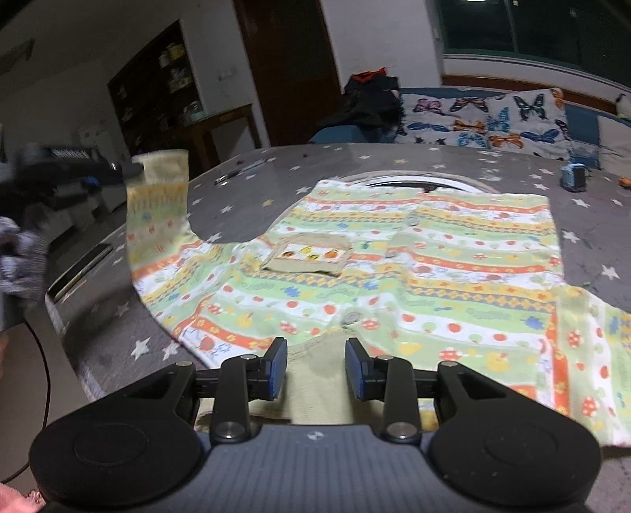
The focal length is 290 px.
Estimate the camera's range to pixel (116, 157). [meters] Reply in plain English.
Roughly 3.5 m from the viewpoint.
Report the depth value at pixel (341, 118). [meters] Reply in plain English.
Roughly 1.5 m.
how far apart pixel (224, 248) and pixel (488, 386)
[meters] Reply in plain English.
~0.3 m
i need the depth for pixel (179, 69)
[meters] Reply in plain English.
Roughly 2.6 m.
